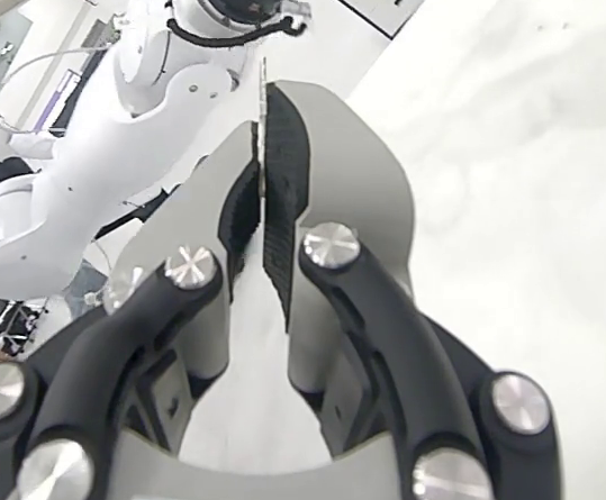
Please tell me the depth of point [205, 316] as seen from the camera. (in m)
about 0.087 meters
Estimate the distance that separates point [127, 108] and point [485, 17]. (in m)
about 0.286 meters
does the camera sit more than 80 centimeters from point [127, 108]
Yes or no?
no
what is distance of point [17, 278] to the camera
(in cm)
about 50.0 centimeters
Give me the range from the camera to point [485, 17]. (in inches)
about 16.1 inches
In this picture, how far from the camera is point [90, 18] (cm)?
about 509.4 centimeters
